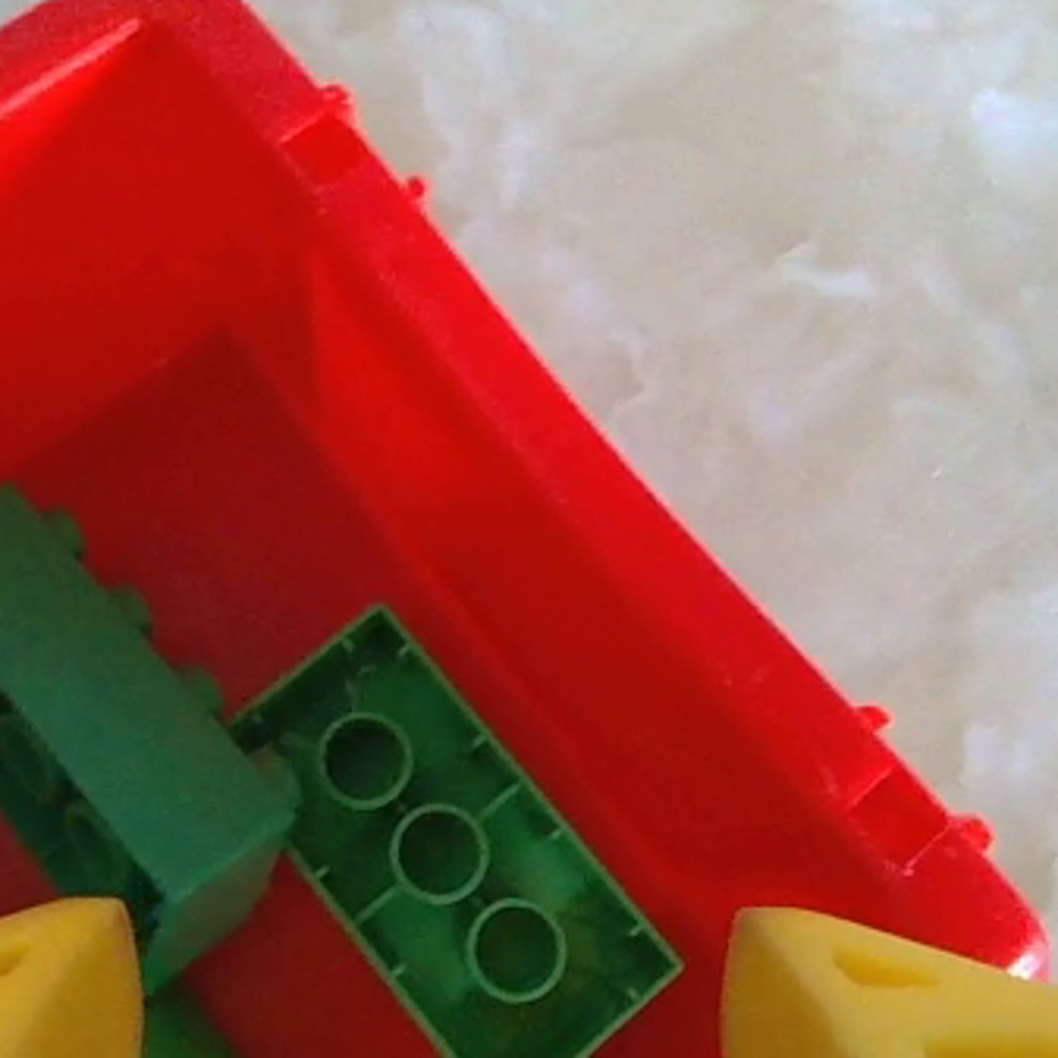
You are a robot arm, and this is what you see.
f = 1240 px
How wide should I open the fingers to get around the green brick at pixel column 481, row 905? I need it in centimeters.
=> 3.1
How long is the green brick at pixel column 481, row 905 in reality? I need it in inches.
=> 2.5
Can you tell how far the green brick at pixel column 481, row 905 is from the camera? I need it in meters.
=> 0.166
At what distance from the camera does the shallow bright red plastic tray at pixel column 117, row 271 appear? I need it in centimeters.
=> 17.0
